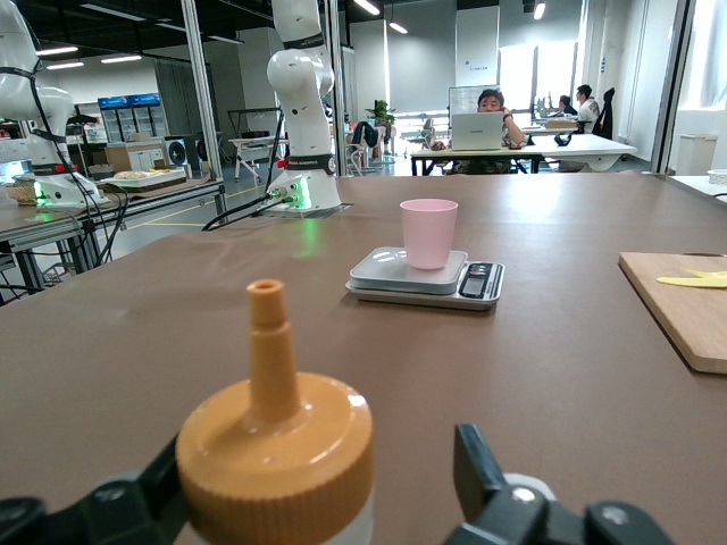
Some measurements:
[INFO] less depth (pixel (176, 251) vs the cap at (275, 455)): The cap at (275, 455)
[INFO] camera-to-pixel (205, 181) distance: 79.9 in
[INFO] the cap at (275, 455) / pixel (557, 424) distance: 11.9 in
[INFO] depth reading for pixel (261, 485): 4.0 in
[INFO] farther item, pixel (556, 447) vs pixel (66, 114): Pixel (66, 114)
